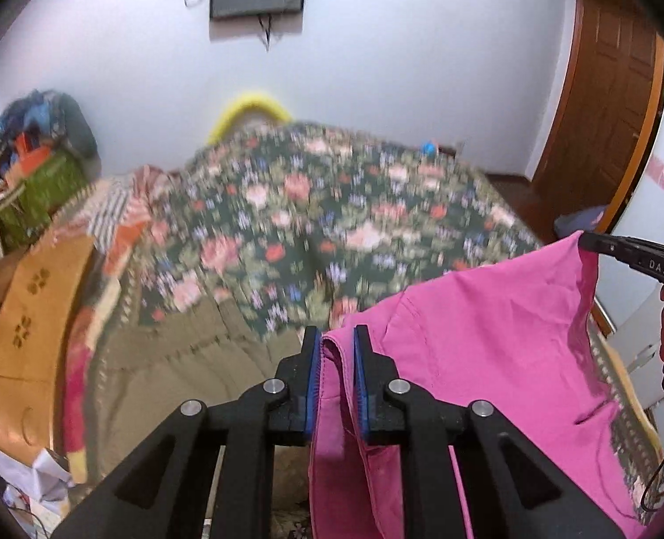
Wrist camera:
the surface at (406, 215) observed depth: 0.39 m.
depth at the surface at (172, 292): 0.33 m.
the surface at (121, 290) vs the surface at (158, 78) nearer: The surface at (121, 290).
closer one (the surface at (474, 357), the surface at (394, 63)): The surface at (474, 357).
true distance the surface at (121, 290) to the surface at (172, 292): 0.14 m.
